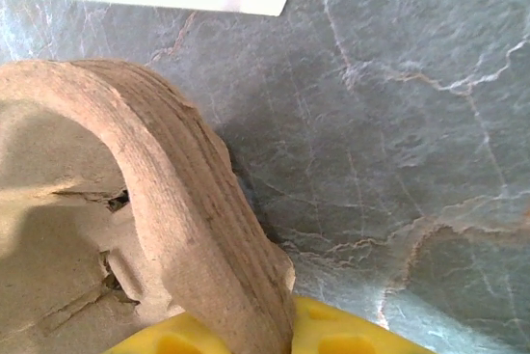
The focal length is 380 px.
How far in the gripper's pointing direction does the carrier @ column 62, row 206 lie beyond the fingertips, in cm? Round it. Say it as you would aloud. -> four centimetres
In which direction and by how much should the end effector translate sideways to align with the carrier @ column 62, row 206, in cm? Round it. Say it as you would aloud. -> left: seven centimetres
